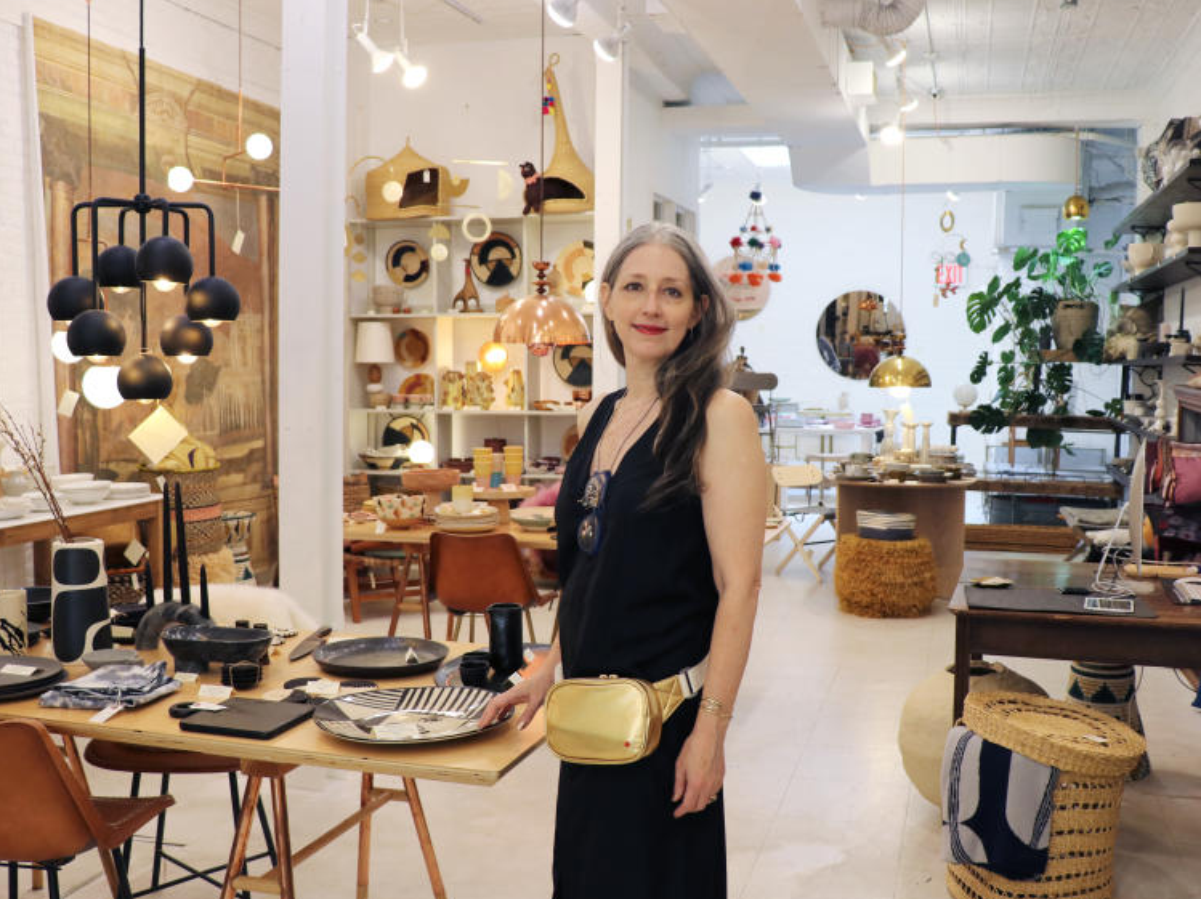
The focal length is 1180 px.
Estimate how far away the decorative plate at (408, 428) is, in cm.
932.0
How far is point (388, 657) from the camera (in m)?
2.95
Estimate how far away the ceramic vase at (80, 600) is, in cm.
295.3
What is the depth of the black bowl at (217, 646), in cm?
291.6
